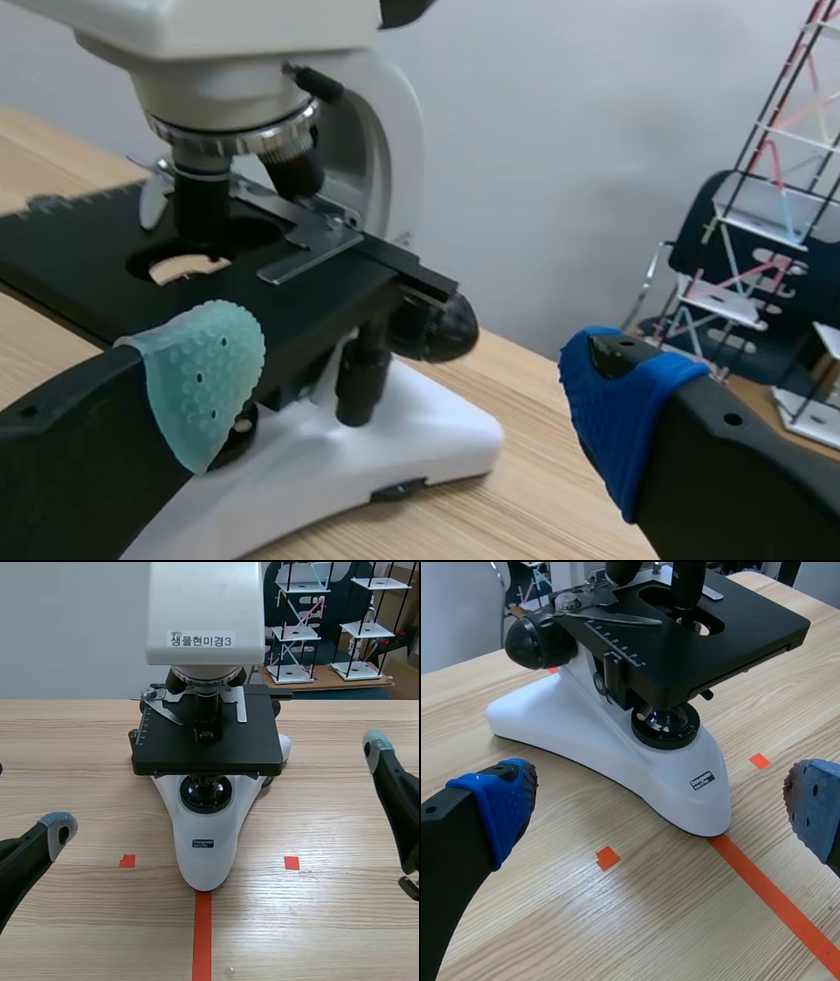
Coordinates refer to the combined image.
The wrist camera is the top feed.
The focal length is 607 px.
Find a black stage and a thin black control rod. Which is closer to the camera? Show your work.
Black stage: at (91, 252), depth ≈ 24.3 cm
Thin black control rod: at (357, 385), depth ≈ 33.5 cm
Compare the depths: 24.3 < 33.5
Answer: black stage
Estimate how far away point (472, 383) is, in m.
0.55
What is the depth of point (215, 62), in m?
0.21
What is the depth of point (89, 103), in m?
1.34
